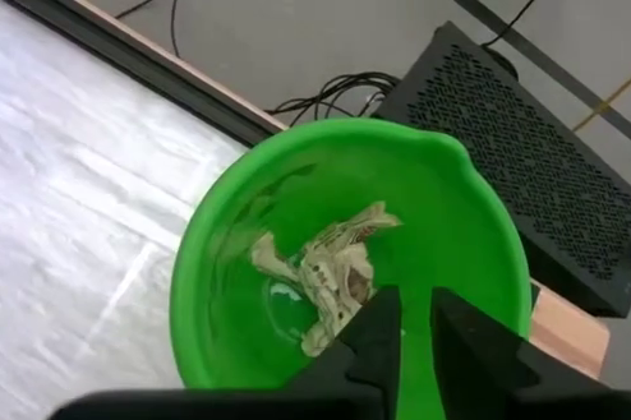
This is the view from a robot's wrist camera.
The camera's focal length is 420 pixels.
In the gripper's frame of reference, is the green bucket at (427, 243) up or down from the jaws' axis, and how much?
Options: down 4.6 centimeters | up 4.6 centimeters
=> down 4.6 centimeters
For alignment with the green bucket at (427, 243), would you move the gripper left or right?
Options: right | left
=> right
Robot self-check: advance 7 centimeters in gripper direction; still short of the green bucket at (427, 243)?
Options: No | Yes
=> Yes
